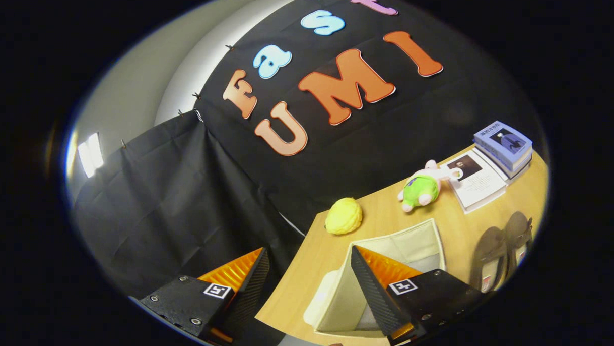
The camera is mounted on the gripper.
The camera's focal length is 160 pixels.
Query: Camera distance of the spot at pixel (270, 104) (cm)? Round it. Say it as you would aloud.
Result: eighty-two centimetres
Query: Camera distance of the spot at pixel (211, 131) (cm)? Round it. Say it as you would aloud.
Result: one hundred ten centimetres
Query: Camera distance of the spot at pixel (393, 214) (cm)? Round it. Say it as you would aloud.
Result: fifty-four centimetres
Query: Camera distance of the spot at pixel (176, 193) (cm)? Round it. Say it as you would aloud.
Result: seventy-eight centimetres
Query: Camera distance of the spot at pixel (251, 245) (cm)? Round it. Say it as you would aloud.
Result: ninety-two centimetres
